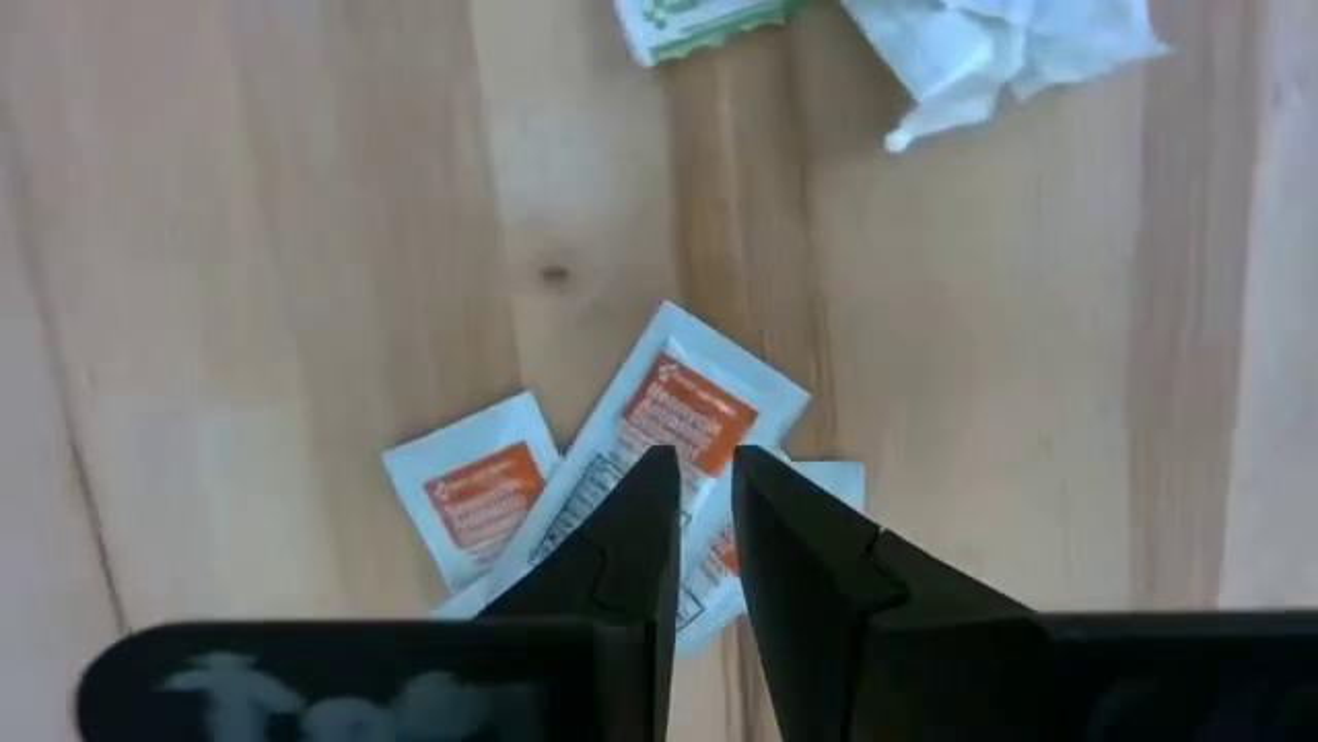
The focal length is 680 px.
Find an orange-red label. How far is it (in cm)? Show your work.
Pixel: (482, 495)
Edges: (474, 463), (509, 535)
Size in pixels = sqrt((509 - 474)^2 + (535 - 463)^2) = 80 px
True size ≈ 1.6 cm
Depth = focal length * true size / size in pixels = 680 * 1.6 / 80 = 13.6 cm
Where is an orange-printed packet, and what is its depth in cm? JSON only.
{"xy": [697, 398], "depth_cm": 12.6}
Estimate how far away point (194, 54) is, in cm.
11.8
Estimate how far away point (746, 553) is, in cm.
10.3
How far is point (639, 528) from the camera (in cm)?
7.8
